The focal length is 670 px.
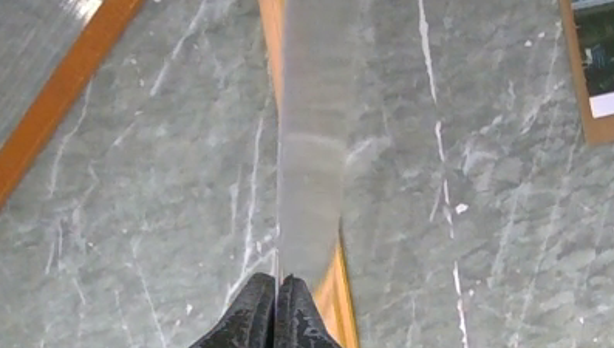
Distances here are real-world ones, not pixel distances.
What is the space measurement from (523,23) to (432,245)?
0.17m

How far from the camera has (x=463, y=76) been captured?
1.527 ft

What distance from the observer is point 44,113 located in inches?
17.80

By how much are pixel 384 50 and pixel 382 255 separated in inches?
5.64

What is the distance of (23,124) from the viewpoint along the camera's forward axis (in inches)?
17.85

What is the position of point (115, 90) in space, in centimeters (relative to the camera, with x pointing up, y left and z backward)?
(5.8, 13.4, -47.2)

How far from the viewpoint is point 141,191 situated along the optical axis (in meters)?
0.47

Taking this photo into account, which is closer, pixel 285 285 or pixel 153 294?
pixel 285 285

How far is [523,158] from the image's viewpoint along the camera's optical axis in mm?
467

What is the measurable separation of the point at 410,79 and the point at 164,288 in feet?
0.75

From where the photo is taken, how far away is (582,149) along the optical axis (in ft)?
1.53

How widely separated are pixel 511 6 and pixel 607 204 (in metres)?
0.15

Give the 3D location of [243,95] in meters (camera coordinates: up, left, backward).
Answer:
(0.054, 0.044, -0.470)

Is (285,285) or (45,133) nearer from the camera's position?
(285,285)

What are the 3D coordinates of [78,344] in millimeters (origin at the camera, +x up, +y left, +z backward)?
(-124, 167, -480)

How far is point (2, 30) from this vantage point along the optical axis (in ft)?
1.54

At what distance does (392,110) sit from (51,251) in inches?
10.34

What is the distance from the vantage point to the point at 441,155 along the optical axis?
0.47 metres

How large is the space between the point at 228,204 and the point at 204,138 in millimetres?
49

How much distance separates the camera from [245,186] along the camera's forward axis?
47.3cm
